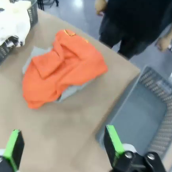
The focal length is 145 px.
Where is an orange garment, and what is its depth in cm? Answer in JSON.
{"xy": [62, 71], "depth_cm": 45.9}
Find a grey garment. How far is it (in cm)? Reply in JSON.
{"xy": [75, 90], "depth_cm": 48.4}
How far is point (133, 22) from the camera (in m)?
0.592
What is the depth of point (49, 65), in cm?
46.4
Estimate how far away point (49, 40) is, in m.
0.556
